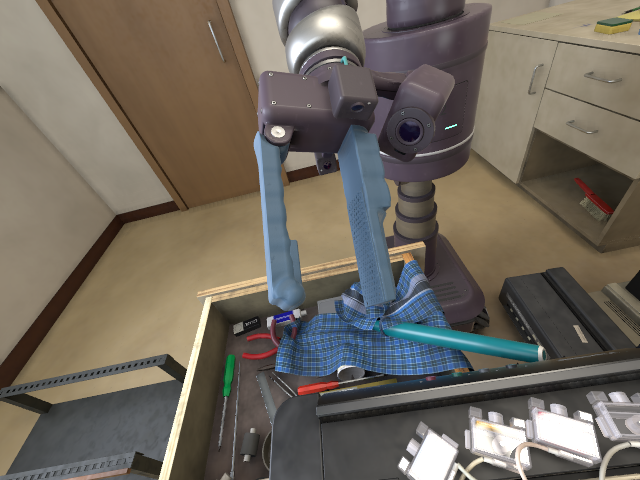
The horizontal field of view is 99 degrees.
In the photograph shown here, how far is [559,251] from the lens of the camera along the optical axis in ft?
4.338

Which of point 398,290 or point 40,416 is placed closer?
point 398,290

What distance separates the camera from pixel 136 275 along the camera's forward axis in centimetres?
189.7

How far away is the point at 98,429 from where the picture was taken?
1.088 metres

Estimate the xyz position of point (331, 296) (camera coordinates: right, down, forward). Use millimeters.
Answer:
(26, 127, 622)

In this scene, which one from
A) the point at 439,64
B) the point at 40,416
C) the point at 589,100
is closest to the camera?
the point at 439,64

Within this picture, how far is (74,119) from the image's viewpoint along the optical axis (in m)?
1.901

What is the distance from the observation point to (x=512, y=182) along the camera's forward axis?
5.759 feet

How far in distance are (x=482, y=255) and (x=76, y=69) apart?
2.625 meters

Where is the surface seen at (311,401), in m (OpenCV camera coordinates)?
(-0.010, 0.181, 0.310)

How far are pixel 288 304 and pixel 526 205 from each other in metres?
1.872

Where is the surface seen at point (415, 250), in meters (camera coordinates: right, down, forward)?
(0.199, 0.022, 0.574)

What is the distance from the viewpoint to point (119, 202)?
2349 millimetres

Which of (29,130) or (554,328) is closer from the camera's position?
(554,328)

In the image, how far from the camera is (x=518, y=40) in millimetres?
1378

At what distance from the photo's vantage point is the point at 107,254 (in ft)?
7.125

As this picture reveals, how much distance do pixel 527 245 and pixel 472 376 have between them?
1.423m

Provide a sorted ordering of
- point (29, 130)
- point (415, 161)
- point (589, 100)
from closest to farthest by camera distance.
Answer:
1. point (415, 161)
2. point (589, 100)
3. point (29, 130)

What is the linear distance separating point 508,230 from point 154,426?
6.102ft

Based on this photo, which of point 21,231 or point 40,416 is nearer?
point 40,416

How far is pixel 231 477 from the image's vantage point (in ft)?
1.423

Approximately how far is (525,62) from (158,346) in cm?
234.0

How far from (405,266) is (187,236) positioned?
6.431 ft
